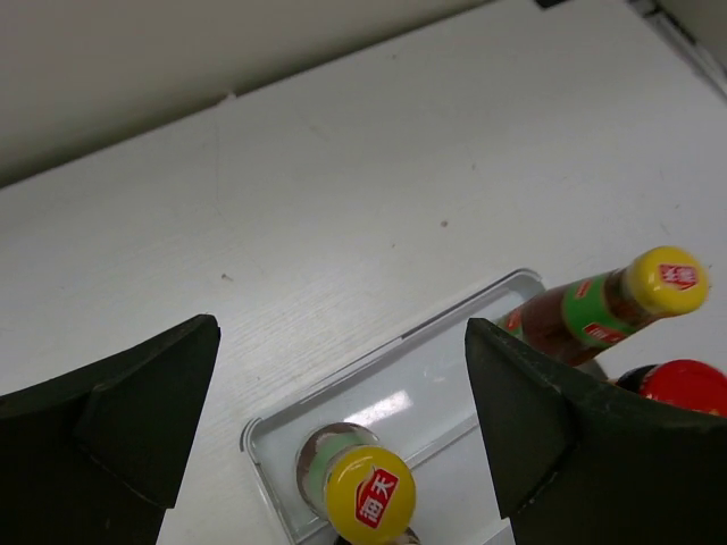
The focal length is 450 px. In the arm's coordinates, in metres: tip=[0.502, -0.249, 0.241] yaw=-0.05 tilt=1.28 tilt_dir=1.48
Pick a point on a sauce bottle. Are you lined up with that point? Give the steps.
Sauce bottle: at (584, 317)
Where the gripper would land if lowered straight down: (316, 402)
Offset right in the image ~ 0.143 m
Offset up in the image ~ 0.032 m
Image right, in the arm's axes = (cos(yaw), sin(yaw)) = (cos(-0.05), sin(-0.05)) = (0.999, -0.050)
Image up, in the arm's axes = (-sin(yaw), cos(yaw)) = (0.050, 0.999)
Move = offset right * image right + offset up * image up = 0.143 * (0.999, -0.050) + 0.032 * (0.050, 0.999) = (0.144, 0.025) m
Target = tip + move = (0.502, -0.249) + (0.144, 0.025) = (0.646, -0.224) m
Distance to move = sqrt(0.144**2 + 0.025**2) = 0.146 m
Lined up (within 0.02 m)? 0.146 >= 0.02, so no
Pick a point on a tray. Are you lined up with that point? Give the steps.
Tray: at (407, 391)
Where the gripper would land if lowered straight down: (316, 402)
Offset right in the image ~ 0.073 m
Offset up in the image ~ 0.010 m
Image right, in the arm's axes = (cos(yaw), sin(yaw)) = (cos(-0.05), sin(-0.05)) = (0.999, -0.050)
Image up, in the arm's axes = (-sin(yaw), cos(yaw)) = (0.050, 0.999)
Move = offset right * image right + offset up * image up = 0.073 * (0.999, -0.050) + 0.010 * (0.050, 0.999) = (0.073, 0.006) m
Target = tip + move = (0.502, -0.249) + (0.073, 0.006) = (0.575, -0.243) m
Distance to move = sqrt(0.073**2 + 0.006**2) = 0.073 m
Lined up (within 0.02 m)? 0.073 >= 0.02, so no
